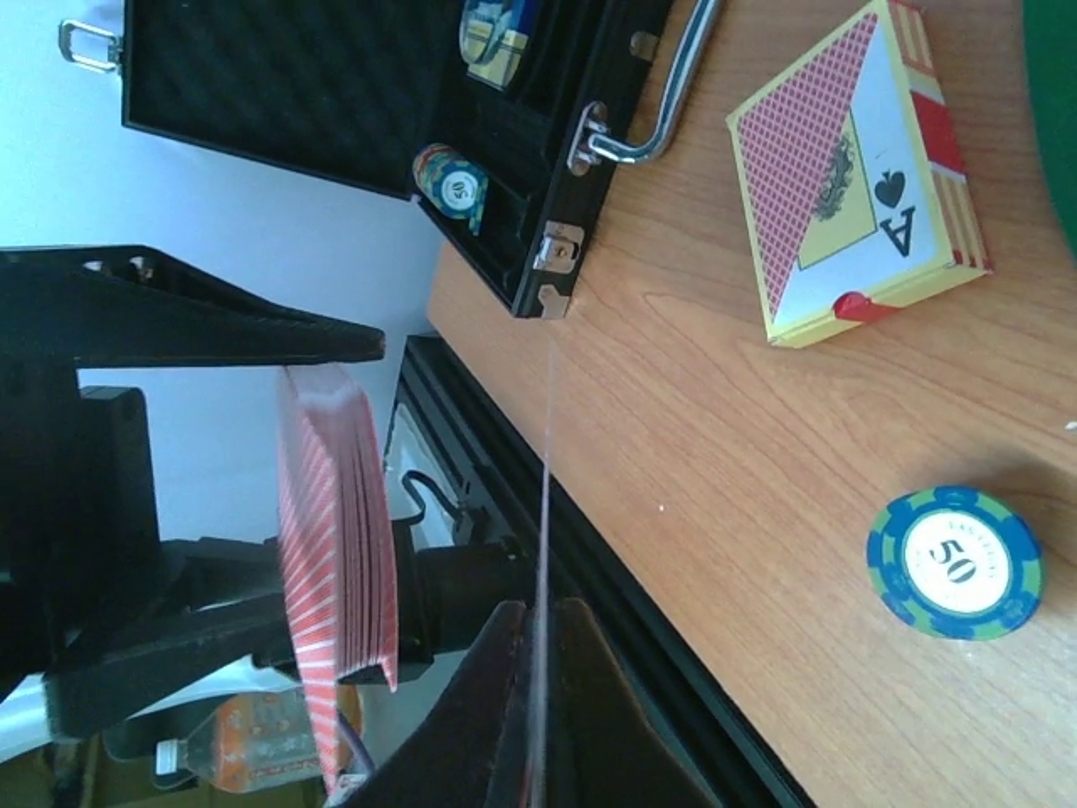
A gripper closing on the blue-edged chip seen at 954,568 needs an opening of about 45 millimeters.
